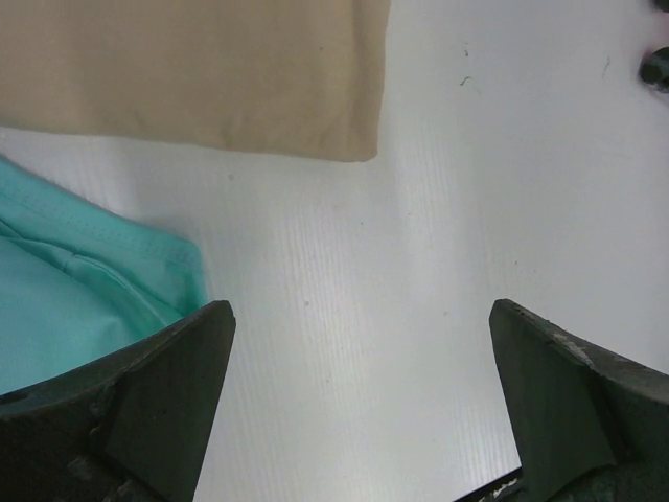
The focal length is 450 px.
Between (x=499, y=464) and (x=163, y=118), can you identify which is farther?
(x=499, y=464)

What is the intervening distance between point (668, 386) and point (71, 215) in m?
0.240

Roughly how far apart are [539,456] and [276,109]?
19.9cm

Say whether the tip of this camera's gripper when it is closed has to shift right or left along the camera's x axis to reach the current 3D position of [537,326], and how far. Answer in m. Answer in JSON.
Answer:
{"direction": "right", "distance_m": 0.042}

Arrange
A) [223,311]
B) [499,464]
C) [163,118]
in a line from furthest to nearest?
[499,464] → [163,118] → [223,311]

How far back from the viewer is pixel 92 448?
0.074 meters

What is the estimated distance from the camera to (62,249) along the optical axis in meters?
0.224

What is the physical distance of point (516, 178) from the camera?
319 mm

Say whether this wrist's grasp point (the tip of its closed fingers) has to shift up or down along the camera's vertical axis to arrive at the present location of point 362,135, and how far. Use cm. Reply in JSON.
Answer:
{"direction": "up", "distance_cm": 8.5}

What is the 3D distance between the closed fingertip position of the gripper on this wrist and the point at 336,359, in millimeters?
148

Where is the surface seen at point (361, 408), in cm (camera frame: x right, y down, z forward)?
(1.8, 10.4, 29.9)

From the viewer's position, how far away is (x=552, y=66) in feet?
1.042

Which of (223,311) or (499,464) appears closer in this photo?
(223,311)

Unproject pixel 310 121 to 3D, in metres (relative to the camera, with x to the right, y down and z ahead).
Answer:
(-0.012, -0.070, 0.247)

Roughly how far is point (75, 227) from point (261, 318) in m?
0.105

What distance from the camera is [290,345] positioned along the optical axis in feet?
0.904

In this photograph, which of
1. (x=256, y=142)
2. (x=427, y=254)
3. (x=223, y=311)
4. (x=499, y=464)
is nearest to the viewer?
(x=223, y=311)

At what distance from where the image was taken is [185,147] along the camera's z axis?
241 mm

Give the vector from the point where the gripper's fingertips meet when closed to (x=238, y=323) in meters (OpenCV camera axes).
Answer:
(-0.063, 0.022, 0.114)

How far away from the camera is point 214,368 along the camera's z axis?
5.18 inches

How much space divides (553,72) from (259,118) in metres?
0.223

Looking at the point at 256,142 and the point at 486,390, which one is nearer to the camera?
the point at 256,142

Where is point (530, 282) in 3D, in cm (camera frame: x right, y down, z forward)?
(15.1, 2.4, 33.7)

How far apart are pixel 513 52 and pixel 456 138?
0.250 feet

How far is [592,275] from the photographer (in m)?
0.359

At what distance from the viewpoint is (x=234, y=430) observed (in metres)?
0.271

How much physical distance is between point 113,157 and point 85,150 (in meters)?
0.012
